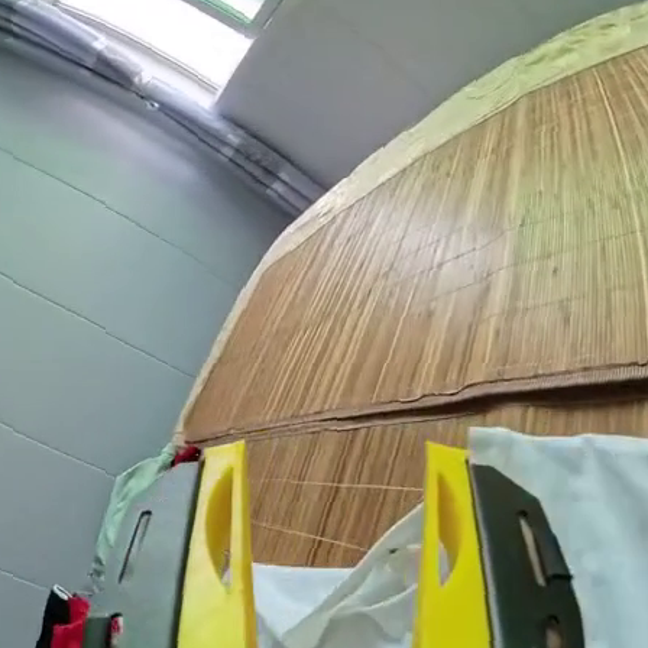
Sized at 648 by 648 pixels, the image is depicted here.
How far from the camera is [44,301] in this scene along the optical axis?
1.595 metres

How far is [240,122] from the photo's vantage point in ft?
6.719

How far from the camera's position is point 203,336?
1.972 m

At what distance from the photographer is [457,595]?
0.060m

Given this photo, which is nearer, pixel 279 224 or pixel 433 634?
pixel 433 634

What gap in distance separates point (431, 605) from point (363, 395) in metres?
0.374

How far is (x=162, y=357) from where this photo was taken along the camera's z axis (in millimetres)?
1827

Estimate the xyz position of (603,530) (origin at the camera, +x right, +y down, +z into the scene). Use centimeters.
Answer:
(14.9, 9.6, 15.9)

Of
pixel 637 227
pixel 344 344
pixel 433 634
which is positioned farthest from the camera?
pixel 344 344

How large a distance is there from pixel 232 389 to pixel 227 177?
70.57 inches

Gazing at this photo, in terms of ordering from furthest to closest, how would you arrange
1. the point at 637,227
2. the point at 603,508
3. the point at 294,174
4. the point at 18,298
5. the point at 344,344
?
the point at 294,174 → the point at 18,298 → the point at 344,344 → the point at 637,227 → the point at 603,508

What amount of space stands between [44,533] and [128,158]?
185.5 centimetres

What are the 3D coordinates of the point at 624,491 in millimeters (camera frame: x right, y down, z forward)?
(162, 76, 165)

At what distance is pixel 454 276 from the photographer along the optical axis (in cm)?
42.9

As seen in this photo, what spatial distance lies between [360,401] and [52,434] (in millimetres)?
1601

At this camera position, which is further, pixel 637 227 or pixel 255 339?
pixel 255 339

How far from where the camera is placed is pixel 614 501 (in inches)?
6.50

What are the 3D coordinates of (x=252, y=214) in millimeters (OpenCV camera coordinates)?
(-402, -638, 2332)

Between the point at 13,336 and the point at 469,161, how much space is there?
1.785 meters

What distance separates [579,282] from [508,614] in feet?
0.967

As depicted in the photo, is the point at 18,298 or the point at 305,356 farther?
the point at 18,298

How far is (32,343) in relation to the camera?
151.5 cm

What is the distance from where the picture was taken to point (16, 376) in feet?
4.712
